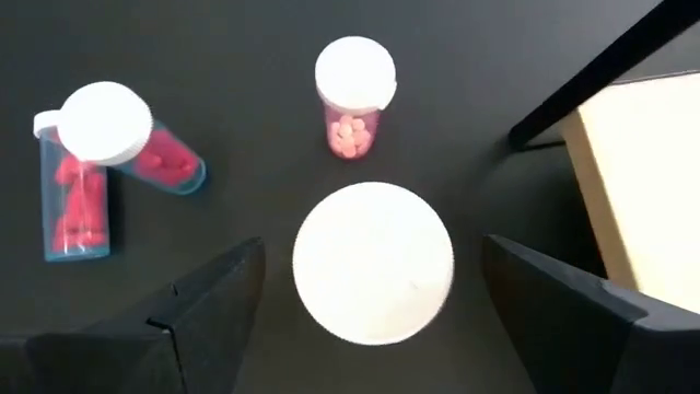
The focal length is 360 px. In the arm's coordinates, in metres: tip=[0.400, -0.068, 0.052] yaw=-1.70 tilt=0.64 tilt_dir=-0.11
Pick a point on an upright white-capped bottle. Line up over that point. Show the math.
Upright white-capped bottle: at (372, 263)
Where the gripper would land: (382, 256)
Error right in the picture ≈ -0.004 m
Error up in the picture ≈ -0.002 m
Picture right, in the arm's axes = (cos(yaw), sin(yaw)) = (cos(-1.70), sin(-1.70)) = (-0.129, -0.992)
Picture up, in the arm's axes = (-sin(yaw), cos(yaw)) = (0.992, -0.129)
Move = error right × picture right + error up × picture up = -0.004 × (-0.129, -0.992) + (-0.002) × (0.992, -0.129) = (-0.001, 0.004) m
Target = tip + move = (0.400, -0.068) + (-0.001, 0.004) = (0.399, -0.064) m
Distance to move = √((-0.001)² + 0.004²) = 0.004 m
Lined up before moving (within 0.02 m)? 0.004 < 0.02, so yes
